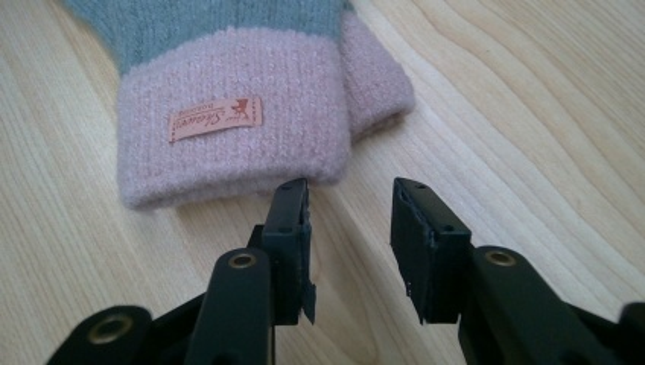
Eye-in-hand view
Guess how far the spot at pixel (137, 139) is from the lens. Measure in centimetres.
Along the camera's viewing axis, the spot at pixel (137, 139) is 11.9 cm out.
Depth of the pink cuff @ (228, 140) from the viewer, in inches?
In this image, the depth of the pink cuff @ (228, 140) is roughly 4.5 in.
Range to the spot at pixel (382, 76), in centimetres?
The range from the camera to the spot at pixel (382, 76) is 13.9 cm.
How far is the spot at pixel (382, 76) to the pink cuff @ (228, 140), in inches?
The estimated distance from the pink cuff @ (228, 140) to the spot at pixel (382, 76) is 2.8 in.
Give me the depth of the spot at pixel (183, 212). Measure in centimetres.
The range from the camera to the spot at pixel (183, 212) is 12.9 cm.
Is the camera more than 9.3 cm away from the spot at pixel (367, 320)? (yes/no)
Yes
